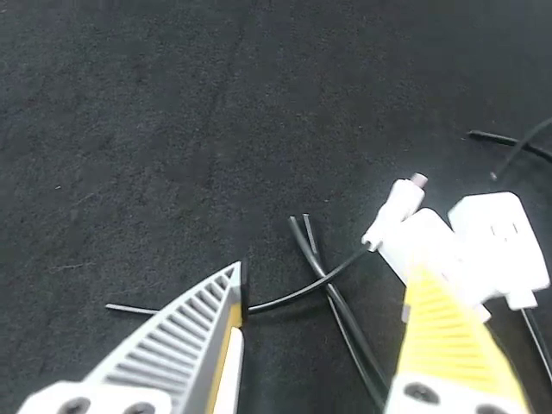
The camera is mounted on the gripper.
Depth reading at the point at (82, 190) (cm)?
20.7cm
Depth reading at the point at (340, 222) (cm)?
20.9cm
Depth reading at the point at (250, 52) (cm)?
26.6cm
Depth reading at the point at (496, 211) (cm)?
19.6cm
Depth reading at the point at (34, 289) (cm)?
18.1cm
Depth reading at the point at (235, 115) (cm)?
23.8cm
If I'm looking through this camera, how far away is the point at (196, 348) (cm)?
9.1cm
